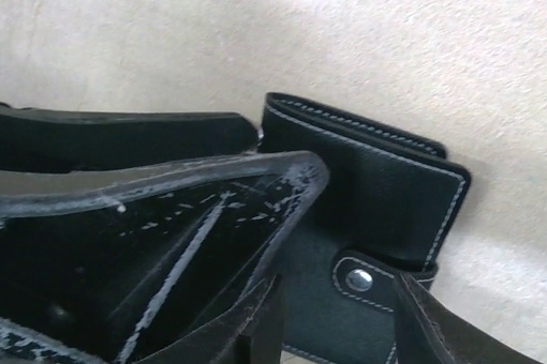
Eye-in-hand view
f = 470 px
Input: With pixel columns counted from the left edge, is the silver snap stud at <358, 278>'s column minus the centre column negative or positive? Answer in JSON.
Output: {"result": "positive"}
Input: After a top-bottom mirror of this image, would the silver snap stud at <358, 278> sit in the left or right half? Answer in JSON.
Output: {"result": "right"}
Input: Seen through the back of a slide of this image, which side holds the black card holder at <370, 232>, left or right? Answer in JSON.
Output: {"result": "left"}
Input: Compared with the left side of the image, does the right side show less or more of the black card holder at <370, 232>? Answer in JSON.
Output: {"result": "more"}
